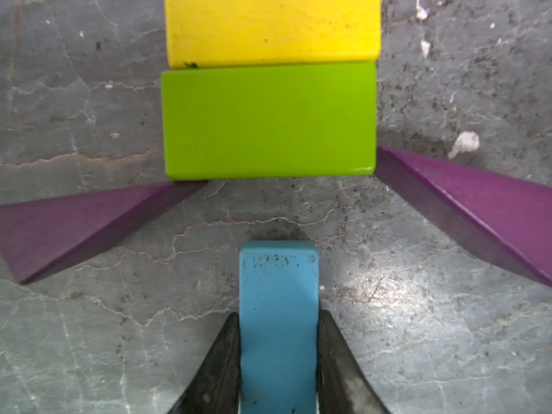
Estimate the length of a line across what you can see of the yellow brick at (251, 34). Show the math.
Real size ≈ 5.9 cm
Endpoints: (166, 34), (381, 34)
Size in the image = 381 - 166 = 215 px
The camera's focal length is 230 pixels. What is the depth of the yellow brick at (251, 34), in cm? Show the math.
Distance from the camera = focal length × real size / size in the image = 230 × 5.9 / 215 = 6.3 cm
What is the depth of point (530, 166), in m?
0.091
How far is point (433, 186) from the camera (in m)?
0.066
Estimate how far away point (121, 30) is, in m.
0.093
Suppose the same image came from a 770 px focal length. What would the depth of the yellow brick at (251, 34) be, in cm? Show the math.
Distance from the camera = focal length × real size / size in the image = 770 × 5.9 / 215 = 21.1 cm
